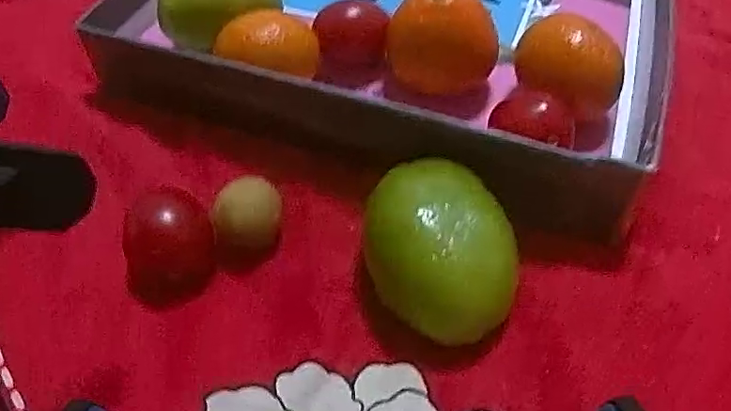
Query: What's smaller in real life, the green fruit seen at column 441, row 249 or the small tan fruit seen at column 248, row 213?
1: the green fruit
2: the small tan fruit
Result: 2
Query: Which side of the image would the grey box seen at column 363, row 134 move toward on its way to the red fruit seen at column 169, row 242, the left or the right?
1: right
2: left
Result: 2
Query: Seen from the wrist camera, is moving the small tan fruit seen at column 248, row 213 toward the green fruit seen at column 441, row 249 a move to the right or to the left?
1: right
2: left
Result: 1
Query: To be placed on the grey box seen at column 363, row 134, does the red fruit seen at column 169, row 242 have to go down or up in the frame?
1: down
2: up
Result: 2
